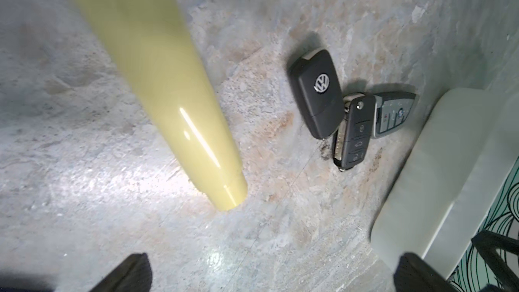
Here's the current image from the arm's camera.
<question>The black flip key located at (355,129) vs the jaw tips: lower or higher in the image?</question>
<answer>higher</answer>
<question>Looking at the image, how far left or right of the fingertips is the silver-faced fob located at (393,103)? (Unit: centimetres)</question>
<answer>right by 11.4 centimetres</answer>
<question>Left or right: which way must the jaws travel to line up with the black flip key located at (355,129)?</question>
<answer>right</answer>
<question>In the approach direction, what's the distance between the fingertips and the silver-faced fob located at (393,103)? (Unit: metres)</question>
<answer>approximately 0.155 metres</answer>
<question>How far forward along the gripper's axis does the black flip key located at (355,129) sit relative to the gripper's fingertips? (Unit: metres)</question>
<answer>approximately 0.123 metres</answer>
